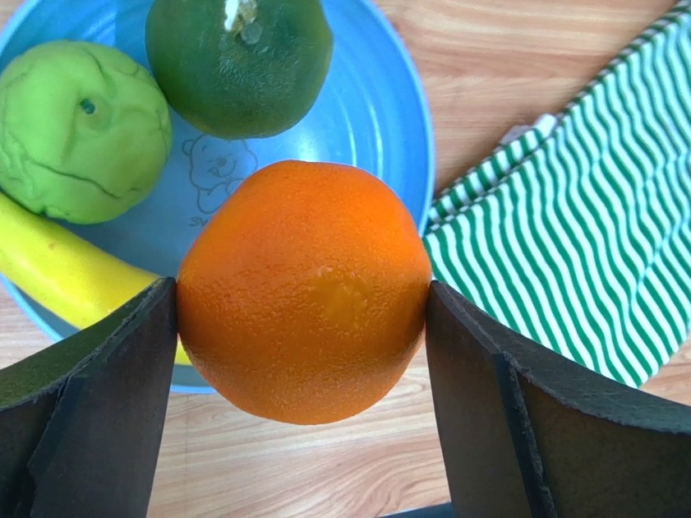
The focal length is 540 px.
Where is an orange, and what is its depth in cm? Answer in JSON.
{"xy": [304, 272], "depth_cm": 12.3}
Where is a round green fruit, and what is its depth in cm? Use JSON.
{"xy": [238, 34], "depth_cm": 19.0}
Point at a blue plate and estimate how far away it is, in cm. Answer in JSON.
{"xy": [366, 130], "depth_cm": 26.6}
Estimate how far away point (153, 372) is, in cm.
11.6
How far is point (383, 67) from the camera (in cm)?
25.2
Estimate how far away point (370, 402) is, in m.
0.14
